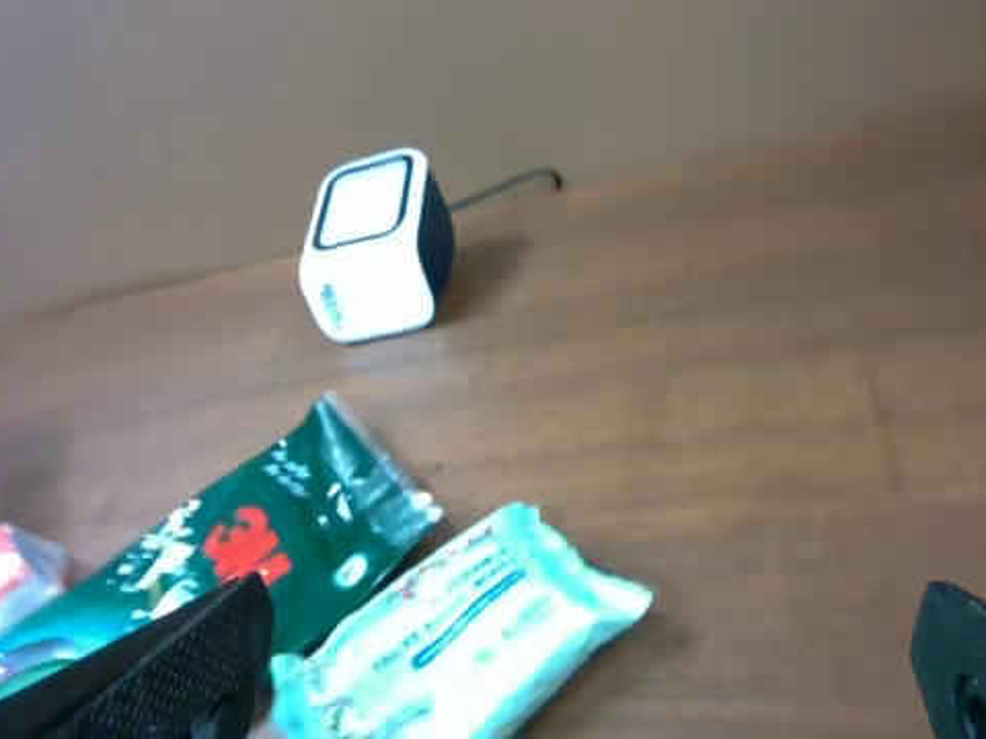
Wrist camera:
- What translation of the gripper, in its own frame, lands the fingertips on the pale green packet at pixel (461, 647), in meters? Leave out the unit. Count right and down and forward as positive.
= [-0.045, 0.106, 0.091]
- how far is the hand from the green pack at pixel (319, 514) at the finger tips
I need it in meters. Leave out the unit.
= 0.262
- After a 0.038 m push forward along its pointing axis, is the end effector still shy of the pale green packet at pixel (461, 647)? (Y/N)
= Y
